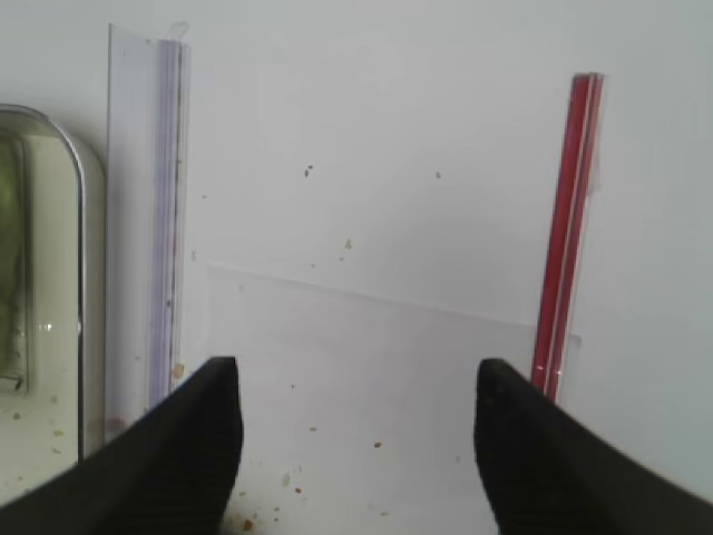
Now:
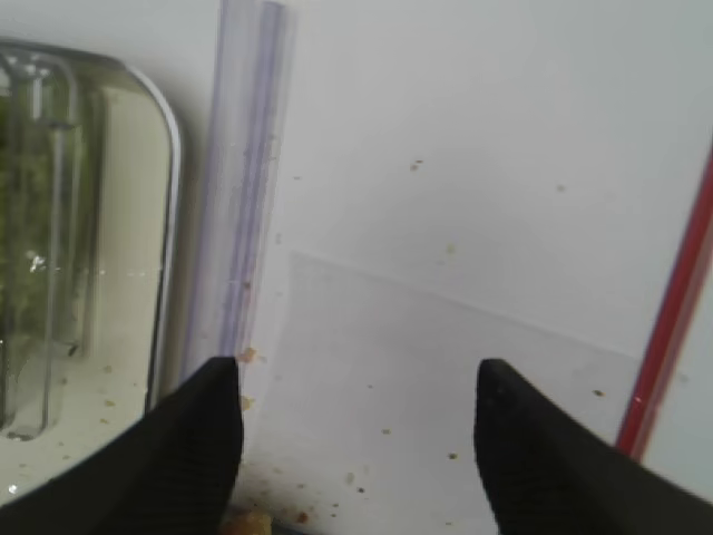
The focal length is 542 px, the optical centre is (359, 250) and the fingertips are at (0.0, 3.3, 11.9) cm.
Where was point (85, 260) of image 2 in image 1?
[21, 298]
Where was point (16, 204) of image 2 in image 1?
out of view
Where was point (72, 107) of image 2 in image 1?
out of view
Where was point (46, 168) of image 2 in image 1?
out of view
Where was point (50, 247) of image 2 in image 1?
out of view
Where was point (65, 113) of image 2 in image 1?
out of view
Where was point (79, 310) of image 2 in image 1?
[21, 346]
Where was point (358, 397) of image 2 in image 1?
[286, 399]
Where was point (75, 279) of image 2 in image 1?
[13, 316]
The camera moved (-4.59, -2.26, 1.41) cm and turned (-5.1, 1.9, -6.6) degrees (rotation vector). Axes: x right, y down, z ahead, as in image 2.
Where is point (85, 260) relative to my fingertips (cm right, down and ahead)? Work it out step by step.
Same point in image 1: (21, 298)
Lens distortion: small
Without the rotation = (21, 298) rotated by (5.1, -1.9, 6.6) degrees = (-5, 209)
Disparity in x = -5 - 85 = -90 px
Pixels from centre = -5 - 359 = -364 px
Depth = (focal length * move right - pixels from centre * move ahead) / disparity = (542 * (-4.59) - (-364) * 1.41) / (-90) = (-2487.78 - (-513.24)) / (-90) = -1974.54 / (-90) = 21.9 cm
Right of the camera = (x - centre x) * depth / focal length = (85 - 359) * 21.9 / 542 = -11.1 cm
Down from the camera = (y - centre y) * depth / focal length = (260 - 250) * 21.9 / 542 = 0.4 cm
From the fingertips = (right, down, depth) - fingertips = (-11.1, 0.4, 21.9) - (0.0, 3.3, 11.9) = (-11.1, -2.9, 10.0) cm
Is that point where the fingertips would close? no
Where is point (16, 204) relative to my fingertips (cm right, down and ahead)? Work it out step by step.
Same point in image 1: out of view, so can't triangulate
Depth by eye ~ 18.5 cm
Right of the camera = (x - centre x) * depth / focal length = (16 - 359) * 18.5 / 542 = -11.7 cm
Down from the camera = (y - centre y) * depth / focal length = (204 - 250) * 18.5 / 542 = -1.6 cm
From the fingertips = (right, down, depth) - fingertips = (-11.7, -1.6, 18.5) - (0.0, 3.3, 11.9) = (-11.7, -4.9, 6.6) cm
Is that point where the fingertips would close? no
